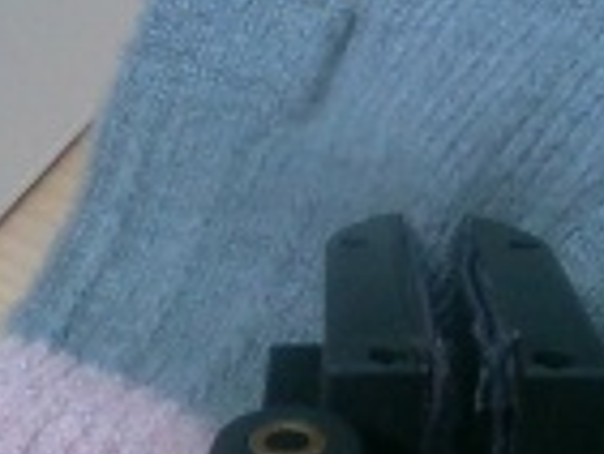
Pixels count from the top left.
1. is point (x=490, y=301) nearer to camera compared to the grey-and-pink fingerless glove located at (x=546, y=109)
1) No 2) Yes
2
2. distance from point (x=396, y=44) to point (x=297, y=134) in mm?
17 mm
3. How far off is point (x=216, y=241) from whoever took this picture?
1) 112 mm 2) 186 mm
1
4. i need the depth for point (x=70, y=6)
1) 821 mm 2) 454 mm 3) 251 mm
3
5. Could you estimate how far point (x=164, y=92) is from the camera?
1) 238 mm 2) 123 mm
2
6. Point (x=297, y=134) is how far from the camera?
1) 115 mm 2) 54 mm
1
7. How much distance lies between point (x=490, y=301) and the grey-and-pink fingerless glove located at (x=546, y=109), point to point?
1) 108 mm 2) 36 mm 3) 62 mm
2
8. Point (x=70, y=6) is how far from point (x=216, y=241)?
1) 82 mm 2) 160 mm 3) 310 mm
2
